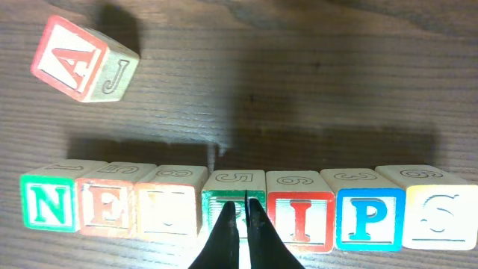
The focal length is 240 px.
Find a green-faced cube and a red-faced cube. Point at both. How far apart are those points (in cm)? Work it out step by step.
Green-faced cube: pixel (47, 184), depth ≈ 11.9 cm
Red-faced cube: pixel (301, 197), depth ≈ 10.8 cm
Gap across the image ≈ 12.3 cm
Depth gap = 11.9 - 10.8 = 1.1 cm
Straight-line distance = sqrt(gap across the image^2 + depth gap^2) = sqrt(12.3^2 + 1.1^2) = 12.3 cm
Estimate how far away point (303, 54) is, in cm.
12.8
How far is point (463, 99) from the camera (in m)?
0.124
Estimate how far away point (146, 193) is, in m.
0.115
